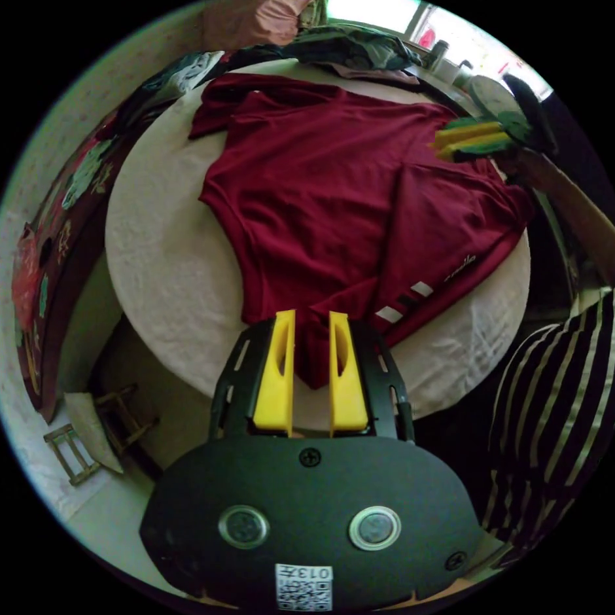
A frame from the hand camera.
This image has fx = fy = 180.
Q1. camera to the spot at pixel [474, 286] distance pls
A1. Around 7.3 in.

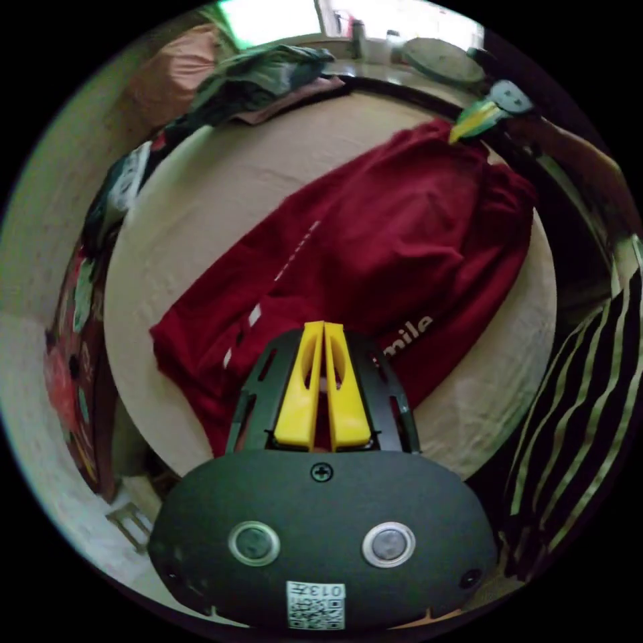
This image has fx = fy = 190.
Q2. camera to the spot at pixel [220, 246] distance pls
A2. Around 8.2 in.

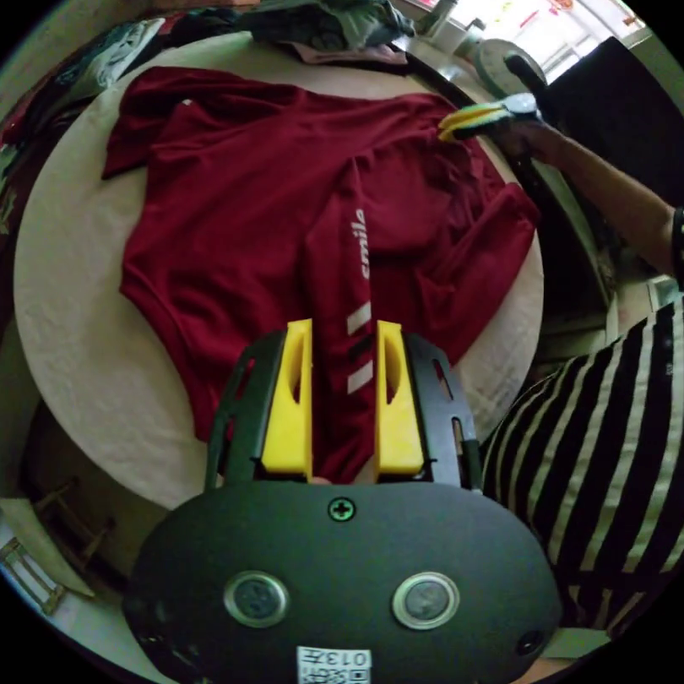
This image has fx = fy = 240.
Q3. camera to the spot at pixel [170, 165] distance pls
A3. Around 6.4 in.

